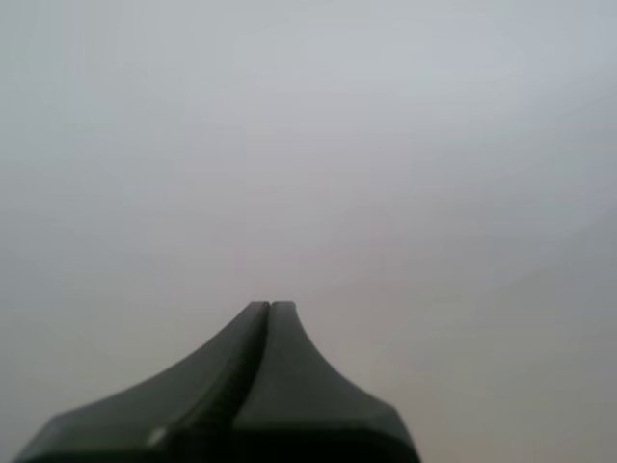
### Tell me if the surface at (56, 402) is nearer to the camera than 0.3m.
No

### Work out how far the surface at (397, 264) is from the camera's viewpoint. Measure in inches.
About 19.5in

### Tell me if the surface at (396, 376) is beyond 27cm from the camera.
Yes

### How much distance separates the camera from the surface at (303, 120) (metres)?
About 0.472m

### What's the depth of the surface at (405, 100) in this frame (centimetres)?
About 47.1cm

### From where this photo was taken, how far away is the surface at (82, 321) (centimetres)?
About 50.2cm

